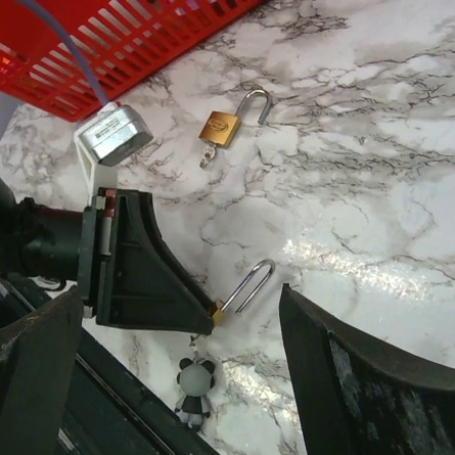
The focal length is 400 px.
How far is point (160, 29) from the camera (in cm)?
43.4
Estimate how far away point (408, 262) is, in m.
0.276
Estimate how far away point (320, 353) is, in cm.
10.1
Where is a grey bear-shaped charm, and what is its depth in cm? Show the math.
Pixel: (196, 380)
Edges: (191, 428), (197, 361)
Size in pixels = sqrt((197 - 191)^2 + (428 - 361)^2) = 67 px
Real size: about 5.6 cm
Depth = focal length * real size / size in pixels = 400 * 5.6 / 67 = 33.4 cm
